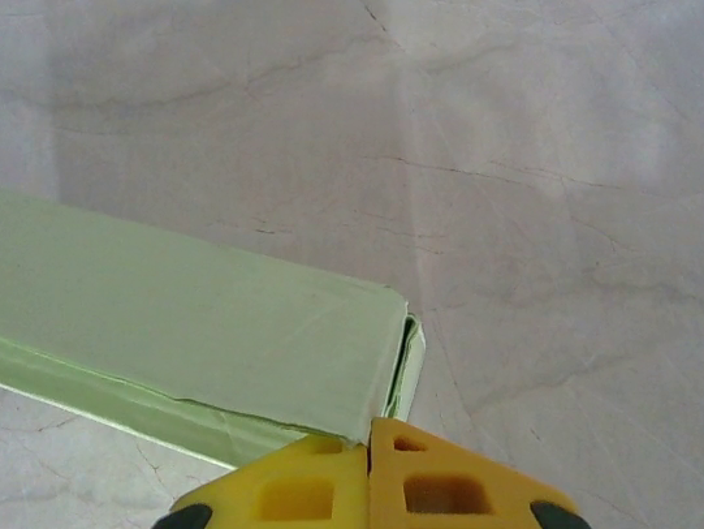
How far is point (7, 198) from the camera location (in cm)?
12.7

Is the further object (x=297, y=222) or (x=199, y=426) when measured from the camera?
(x=297, y=222)

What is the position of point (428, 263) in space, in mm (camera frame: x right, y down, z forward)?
(32, 0, 210)

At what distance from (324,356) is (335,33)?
0.193m

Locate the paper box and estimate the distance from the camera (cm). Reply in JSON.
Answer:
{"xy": [173, 309], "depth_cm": 10.2}

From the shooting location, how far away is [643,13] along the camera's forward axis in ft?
0.714

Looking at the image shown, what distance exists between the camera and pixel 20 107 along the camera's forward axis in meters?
0.258

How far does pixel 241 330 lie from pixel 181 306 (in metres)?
0.014

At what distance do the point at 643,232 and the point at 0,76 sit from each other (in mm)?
316

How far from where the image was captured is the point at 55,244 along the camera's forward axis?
0.116 m

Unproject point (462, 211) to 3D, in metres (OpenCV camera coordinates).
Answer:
(0.046, -0.022, 0.212)

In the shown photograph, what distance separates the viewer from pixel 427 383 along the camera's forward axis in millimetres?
201

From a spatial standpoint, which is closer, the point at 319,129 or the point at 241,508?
the point at 241,508

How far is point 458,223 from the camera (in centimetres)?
21.2

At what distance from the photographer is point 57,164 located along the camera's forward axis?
0.813 feet

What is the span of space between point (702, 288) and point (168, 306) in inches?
7.59

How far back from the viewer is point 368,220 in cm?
21.8

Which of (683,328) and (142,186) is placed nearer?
(683,328)
